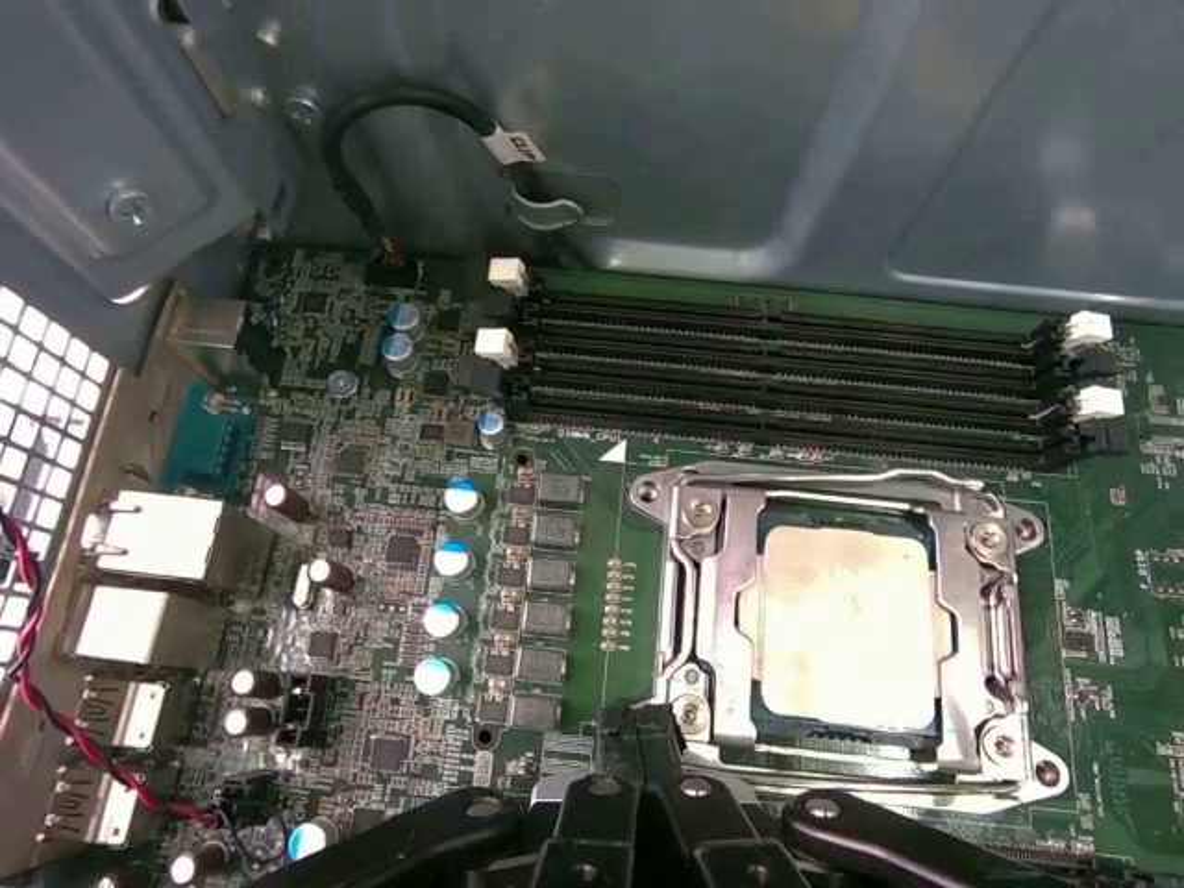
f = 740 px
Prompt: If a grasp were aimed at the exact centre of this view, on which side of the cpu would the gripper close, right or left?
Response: left

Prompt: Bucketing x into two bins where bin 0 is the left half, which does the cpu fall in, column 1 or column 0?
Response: column 1

